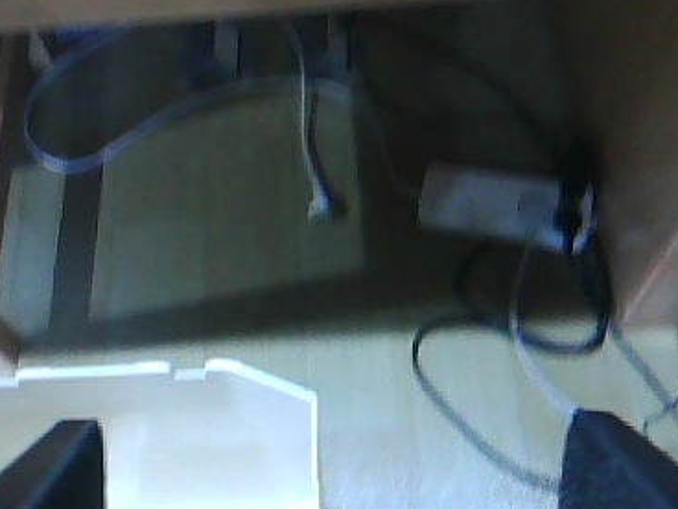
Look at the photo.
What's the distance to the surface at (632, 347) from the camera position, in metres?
Around 1.118 m

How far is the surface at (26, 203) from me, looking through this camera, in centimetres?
Around 123.2 cm

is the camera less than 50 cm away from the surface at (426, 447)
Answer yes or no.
No

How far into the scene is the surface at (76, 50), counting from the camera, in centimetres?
Around 134.1 cm

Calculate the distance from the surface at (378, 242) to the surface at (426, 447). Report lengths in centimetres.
Around 27.6 cm

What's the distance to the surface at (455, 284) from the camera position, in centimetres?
Around 116.1 cm

